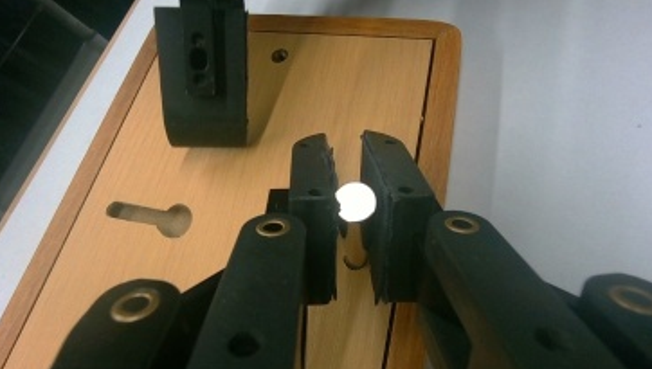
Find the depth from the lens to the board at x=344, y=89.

I'd say 12.7 cm.

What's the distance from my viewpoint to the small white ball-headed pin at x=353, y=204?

About 8.8 cm.

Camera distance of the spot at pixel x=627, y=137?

Maybe 10.8 cm.

